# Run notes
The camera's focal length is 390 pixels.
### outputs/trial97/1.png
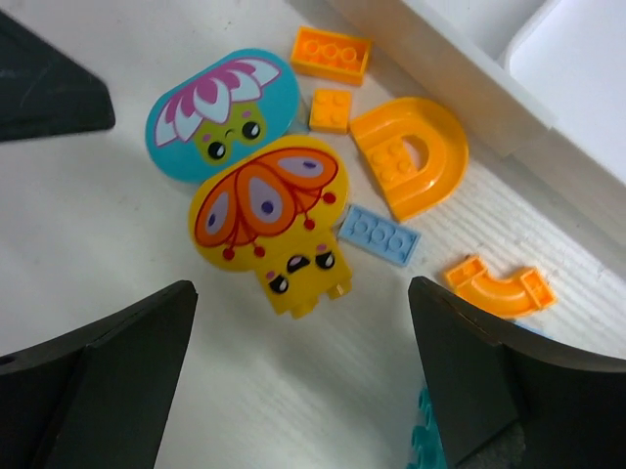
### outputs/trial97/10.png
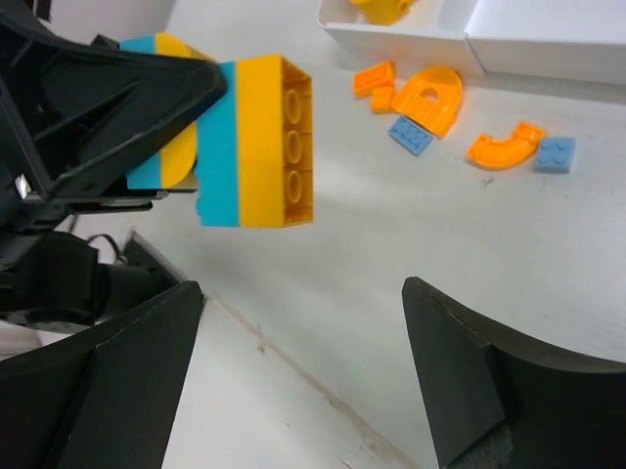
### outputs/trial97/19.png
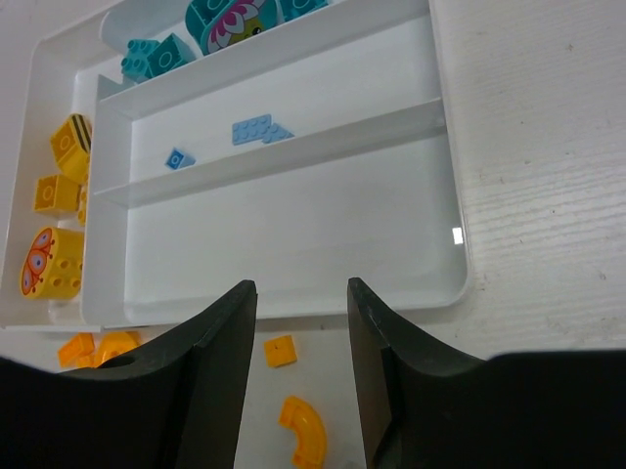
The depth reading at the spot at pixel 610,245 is 0.18 metres.
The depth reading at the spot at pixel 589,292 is 0.18 metres.
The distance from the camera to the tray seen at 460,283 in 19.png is 0.20 metres.
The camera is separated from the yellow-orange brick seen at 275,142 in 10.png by 0.14 metres.
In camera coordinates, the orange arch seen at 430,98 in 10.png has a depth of 0.27 metres.
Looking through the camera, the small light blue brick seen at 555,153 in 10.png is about 0.21 metres away.
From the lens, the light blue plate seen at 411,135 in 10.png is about 0.27 metres away.
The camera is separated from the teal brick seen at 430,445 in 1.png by 0.15 metres.
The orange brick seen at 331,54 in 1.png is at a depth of 0.16 metres.
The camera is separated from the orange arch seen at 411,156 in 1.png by 0.16 metres.
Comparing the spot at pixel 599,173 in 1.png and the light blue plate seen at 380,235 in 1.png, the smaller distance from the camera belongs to the spot at pixel 599,173 in 1.png.
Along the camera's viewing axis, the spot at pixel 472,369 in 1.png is 0.09 metres out.
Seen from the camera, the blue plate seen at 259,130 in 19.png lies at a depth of 0.27 metres.
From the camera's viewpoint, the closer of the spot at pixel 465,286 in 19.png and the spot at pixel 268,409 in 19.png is the spot at pixel 465,286 in 19.png.
